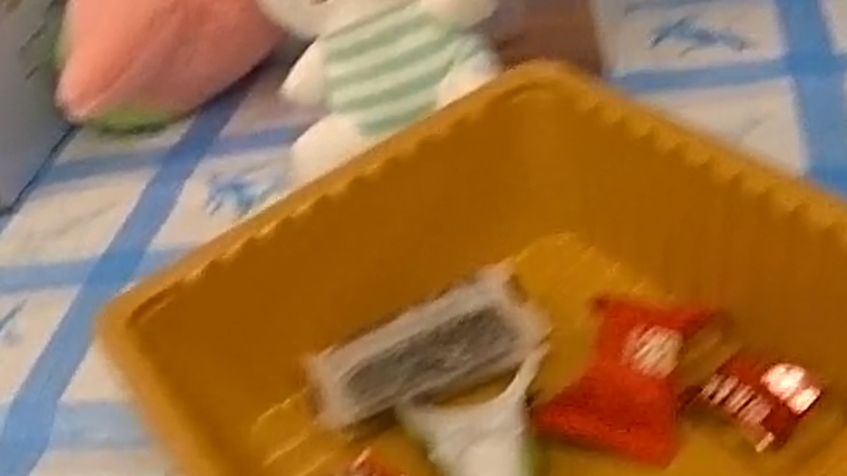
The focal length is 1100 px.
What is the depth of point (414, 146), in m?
0.427
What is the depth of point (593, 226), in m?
0.441
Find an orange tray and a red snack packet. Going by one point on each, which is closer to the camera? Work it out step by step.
Orange tray: pixel (542, 174), depth: about 45.0 cm
Red snack packet: pixel (615, 406), depth: about 36.3 cm
Depths: 36.3 < 45.0
Answer: red snack packet
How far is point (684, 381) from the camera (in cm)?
37.8
